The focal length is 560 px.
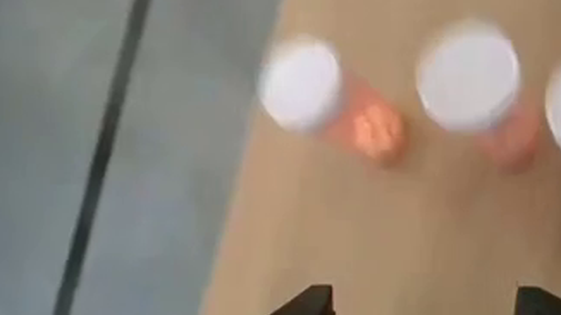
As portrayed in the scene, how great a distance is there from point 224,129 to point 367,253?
1.41 meters

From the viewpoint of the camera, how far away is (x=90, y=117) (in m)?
1.92

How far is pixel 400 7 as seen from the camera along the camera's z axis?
223mm

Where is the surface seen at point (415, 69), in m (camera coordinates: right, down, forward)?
(0.052, -0.034, 0.214)

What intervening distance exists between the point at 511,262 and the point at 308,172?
9.0 cm

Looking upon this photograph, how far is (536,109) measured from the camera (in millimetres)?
184

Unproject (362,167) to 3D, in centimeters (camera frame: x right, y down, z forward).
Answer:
(3.2, 0.4, 21.9)

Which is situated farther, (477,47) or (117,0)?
(117,0)

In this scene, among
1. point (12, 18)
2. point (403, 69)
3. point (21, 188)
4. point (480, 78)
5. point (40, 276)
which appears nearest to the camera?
point (480, 78)

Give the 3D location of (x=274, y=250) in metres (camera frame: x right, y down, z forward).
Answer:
(-0.002, 0.039, 0.234)

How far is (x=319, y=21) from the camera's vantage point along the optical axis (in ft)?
0.80

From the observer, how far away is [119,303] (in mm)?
1697

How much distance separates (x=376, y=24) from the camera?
0.23m

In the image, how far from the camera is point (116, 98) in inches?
73.64

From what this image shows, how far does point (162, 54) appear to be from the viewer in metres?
1.80

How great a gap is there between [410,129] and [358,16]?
0.06 meters

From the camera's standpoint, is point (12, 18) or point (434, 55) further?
point (12, 18)

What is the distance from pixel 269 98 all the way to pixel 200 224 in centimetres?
144.2

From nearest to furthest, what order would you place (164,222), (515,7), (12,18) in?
1. (515,7)
2. (164,222)
3. (12,18)

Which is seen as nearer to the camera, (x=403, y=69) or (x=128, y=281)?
(x=403, y=69)

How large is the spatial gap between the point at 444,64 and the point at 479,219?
70 mm

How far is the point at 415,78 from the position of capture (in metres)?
0.21

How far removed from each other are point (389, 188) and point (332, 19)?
0.255 ft
